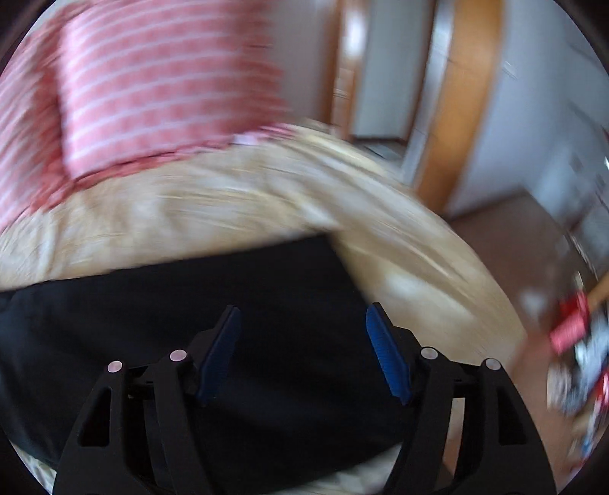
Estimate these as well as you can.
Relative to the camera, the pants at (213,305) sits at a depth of 16.3 cm.
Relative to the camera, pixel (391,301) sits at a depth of 18.1 cm.
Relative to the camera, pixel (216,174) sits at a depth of 29.1 cm.
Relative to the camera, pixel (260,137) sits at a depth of 35.6 cm.
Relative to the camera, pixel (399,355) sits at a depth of 7.4 cm.
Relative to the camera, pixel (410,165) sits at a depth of 146.1 cm.
